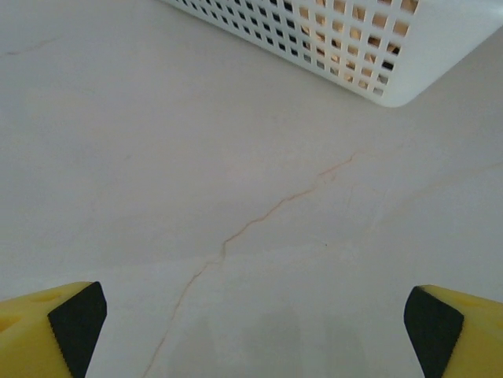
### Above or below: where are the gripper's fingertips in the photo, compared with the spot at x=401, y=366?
Above.

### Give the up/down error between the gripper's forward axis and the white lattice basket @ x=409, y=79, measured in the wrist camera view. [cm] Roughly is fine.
Up 5 cm.

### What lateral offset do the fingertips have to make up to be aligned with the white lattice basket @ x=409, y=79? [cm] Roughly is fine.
Right 8 cm.

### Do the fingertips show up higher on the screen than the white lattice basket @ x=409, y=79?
No.

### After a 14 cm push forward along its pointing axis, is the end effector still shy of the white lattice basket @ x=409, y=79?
No.

